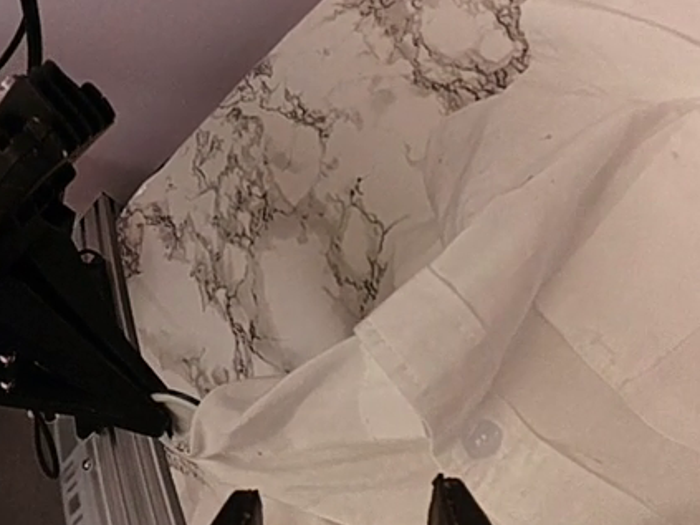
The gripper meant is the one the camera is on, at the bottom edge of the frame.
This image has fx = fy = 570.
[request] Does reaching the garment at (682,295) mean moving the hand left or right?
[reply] right
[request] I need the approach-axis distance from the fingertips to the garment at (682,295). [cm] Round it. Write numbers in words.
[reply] nine centimetres
